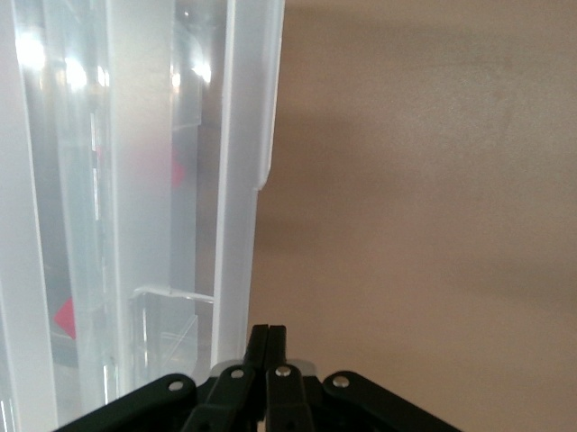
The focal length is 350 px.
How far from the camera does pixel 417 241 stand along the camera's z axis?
0.29m

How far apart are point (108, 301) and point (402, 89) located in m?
0.26

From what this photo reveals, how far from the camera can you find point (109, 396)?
0.785 feet

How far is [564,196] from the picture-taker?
26.3 cm

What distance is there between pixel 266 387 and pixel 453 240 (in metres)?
0.23

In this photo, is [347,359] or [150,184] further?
[347,359]

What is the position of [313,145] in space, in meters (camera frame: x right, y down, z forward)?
(0.018, -0.059, 0.287)

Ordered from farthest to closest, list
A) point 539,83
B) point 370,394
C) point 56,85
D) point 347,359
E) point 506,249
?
point 347,359, point 506,249, point 539,83, point 56,85, point 370,394

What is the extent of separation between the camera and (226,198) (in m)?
0.14

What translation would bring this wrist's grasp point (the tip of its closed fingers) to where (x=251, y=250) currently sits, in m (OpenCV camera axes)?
(-0.007, -0.045, -0.004)

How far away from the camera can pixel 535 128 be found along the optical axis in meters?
0.26

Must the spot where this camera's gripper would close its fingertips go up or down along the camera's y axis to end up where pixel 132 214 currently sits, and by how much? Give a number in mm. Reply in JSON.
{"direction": "up", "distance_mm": 62}

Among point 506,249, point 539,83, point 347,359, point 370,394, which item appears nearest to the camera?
point 370,394

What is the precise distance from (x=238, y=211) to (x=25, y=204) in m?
0.14

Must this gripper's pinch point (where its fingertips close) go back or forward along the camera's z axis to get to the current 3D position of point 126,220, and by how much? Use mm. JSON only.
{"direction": "forward", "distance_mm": 70}

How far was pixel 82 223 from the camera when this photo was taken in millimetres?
227

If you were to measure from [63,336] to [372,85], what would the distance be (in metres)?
0.28

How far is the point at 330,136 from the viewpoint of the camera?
283mm

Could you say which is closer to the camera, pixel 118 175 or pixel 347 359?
pixel 118 175

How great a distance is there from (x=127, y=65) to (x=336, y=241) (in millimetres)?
203

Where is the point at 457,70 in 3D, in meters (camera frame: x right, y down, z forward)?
(0.123, -0.109, 0.255)

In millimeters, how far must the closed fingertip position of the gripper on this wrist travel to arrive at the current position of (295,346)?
184

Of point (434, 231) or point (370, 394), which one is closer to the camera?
point (370, 394)

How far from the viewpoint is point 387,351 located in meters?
0.32

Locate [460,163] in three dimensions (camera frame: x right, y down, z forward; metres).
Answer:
(0.132, -0.042, 0.270)

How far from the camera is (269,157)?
15.7 centimetres

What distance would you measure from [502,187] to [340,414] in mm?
238
